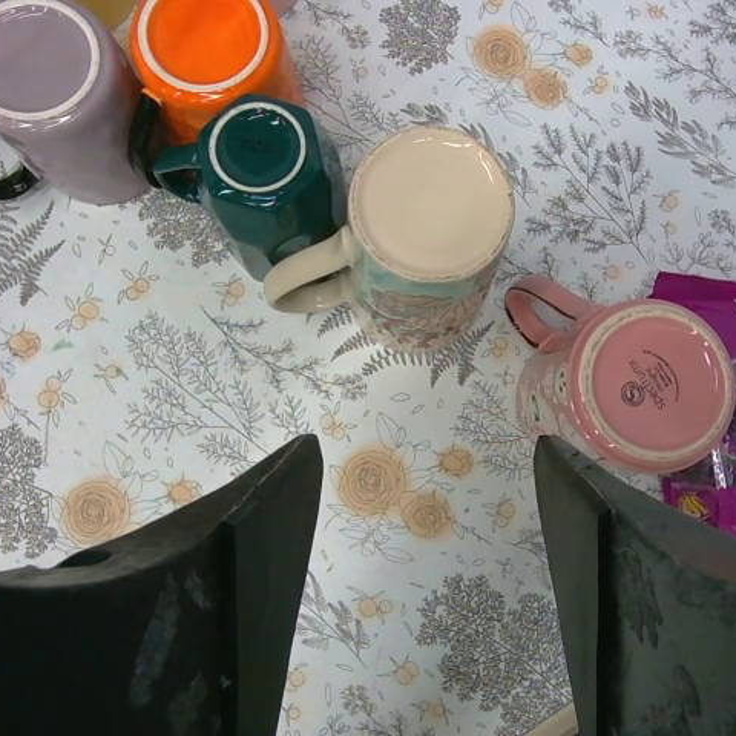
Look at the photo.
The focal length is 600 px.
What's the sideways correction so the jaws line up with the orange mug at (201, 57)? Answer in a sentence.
The lateral shift required before the jaws line up with the orange mug at (201, 57) is 122 millimetres to the left.
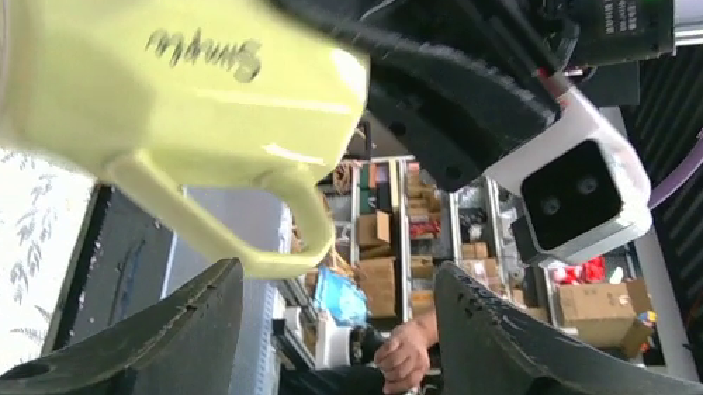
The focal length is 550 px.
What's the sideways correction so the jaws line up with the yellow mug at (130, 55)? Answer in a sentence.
The lateral shift required before the jaws line up with the yellow mug at (130, 55) is 55 millimetres to the left.
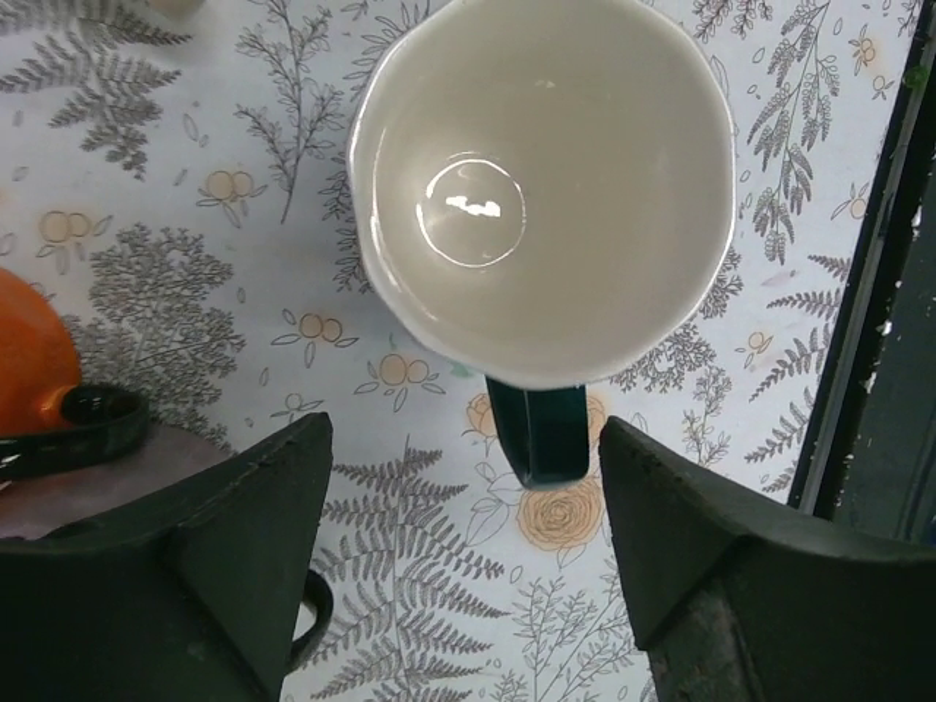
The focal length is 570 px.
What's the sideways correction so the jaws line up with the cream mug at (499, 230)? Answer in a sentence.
The lateral shift required before the jaws line up with the cream mug at (499, 230) is 13 millimetres to the right.
